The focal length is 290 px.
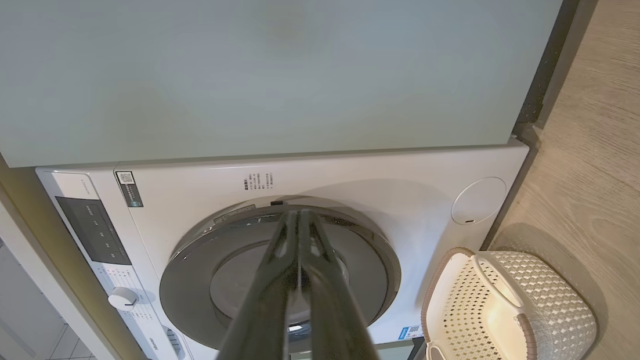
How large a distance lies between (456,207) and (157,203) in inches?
21.16

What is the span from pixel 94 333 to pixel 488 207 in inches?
33.21

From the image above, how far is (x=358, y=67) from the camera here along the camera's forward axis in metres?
0.39

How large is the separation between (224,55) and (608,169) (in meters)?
0.56

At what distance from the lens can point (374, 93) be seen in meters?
0.41

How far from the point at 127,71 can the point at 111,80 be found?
24mm

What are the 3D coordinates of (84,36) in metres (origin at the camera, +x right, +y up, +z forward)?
(-0.275, 0.168, 0.304)

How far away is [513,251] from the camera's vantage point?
58.9 cm

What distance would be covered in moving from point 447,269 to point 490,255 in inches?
4.62

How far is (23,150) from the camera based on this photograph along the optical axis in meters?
0.35

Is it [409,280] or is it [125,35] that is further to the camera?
[409,280]

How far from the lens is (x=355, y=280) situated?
1.894 feet

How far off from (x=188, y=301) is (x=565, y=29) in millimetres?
790

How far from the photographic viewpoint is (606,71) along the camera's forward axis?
420mm

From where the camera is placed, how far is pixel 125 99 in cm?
34.7

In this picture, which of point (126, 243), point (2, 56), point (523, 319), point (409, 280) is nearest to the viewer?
point (2, 56)

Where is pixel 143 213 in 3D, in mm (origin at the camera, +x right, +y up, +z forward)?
(-288, -56, 439)

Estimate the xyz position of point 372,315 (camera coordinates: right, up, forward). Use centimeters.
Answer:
(11.8, -31.0, 65.1)

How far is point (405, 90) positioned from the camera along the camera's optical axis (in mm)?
417

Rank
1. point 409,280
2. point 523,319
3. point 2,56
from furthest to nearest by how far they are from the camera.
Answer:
point 409,280 > point 523,319 > point 2,56

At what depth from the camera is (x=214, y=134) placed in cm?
39.5

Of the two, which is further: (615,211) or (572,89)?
(572,89)

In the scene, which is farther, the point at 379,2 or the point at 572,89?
the point at 572,89
